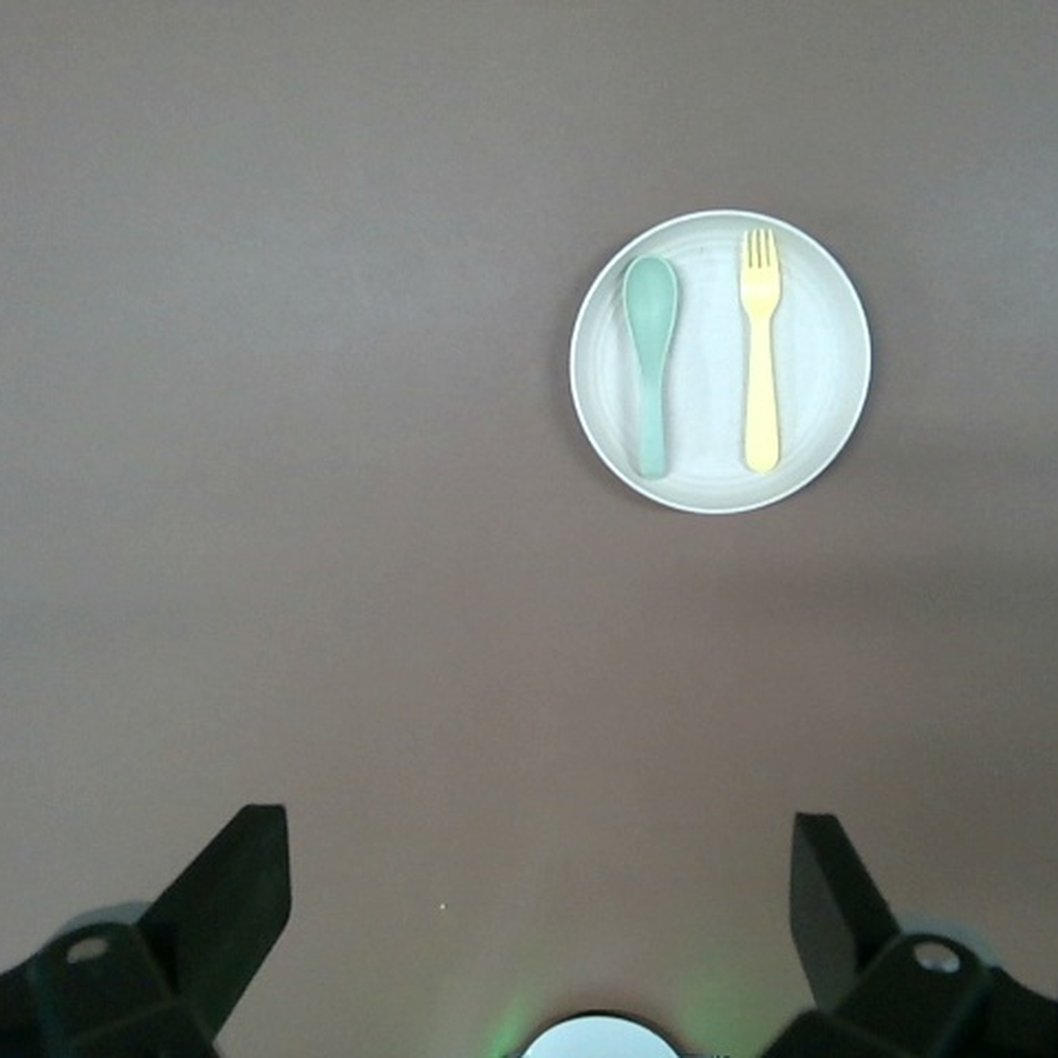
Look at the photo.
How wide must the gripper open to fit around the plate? Approximately 8.0 inches.
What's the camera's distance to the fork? 22.9 inches from the camera.
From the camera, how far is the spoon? About 22.9 inches from the camera.
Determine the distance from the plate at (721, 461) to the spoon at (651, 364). I get 3.4 inches.
